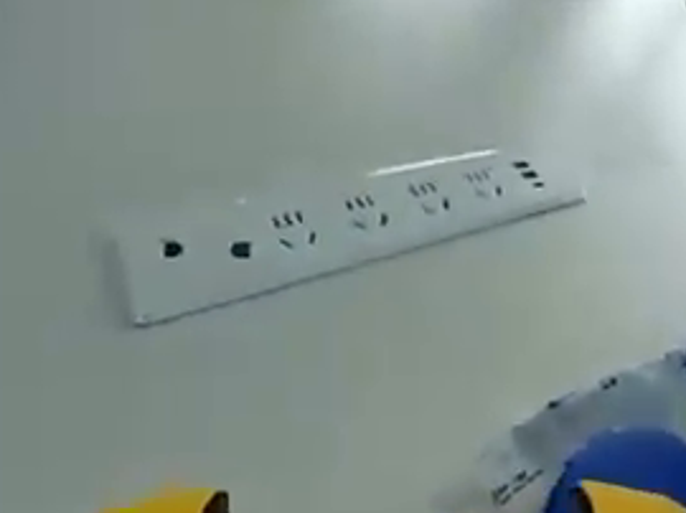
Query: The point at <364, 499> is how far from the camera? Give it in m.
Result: approx. 0.187 meters
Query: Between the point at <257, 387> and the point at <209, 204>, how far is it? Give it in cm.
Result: approx. 10.5 centimeters
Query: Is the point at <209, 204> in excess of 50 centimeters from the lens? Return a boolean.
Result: false
